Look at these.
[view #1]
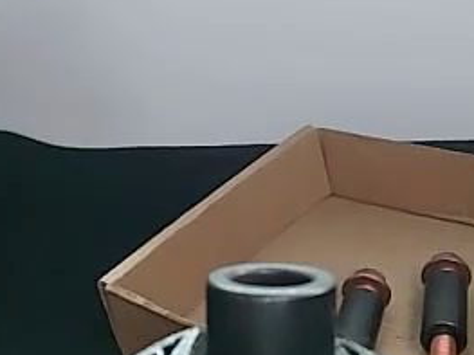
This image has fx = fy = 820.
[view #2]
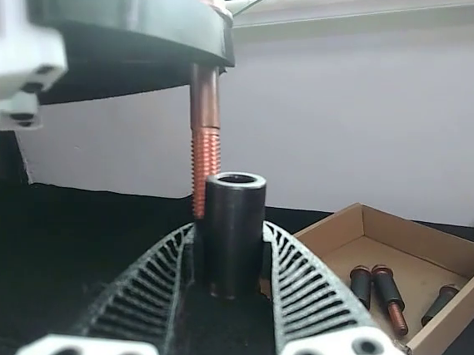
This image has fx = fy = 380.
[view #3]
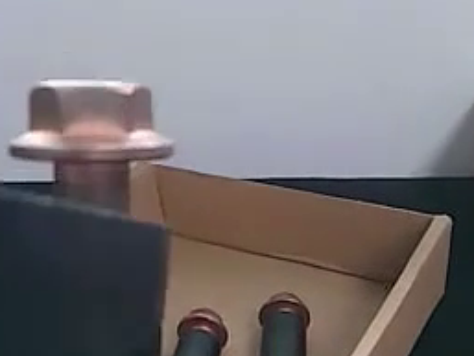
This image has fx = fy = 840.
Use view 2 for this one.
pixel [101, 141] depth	64.4 cm.
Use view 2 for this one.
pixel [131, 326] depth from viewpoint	8.8 cm.
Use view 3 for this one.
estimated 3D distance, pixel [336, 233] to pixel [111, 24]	17.6 cm.
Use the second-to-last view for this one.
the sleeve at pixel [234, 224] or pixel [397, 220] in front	The sleeve at pixel [234, 224].
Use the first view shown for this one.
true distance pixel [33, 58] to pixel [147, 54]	7.6 cm.
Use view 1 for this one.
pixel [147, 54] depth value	50.6 cm.
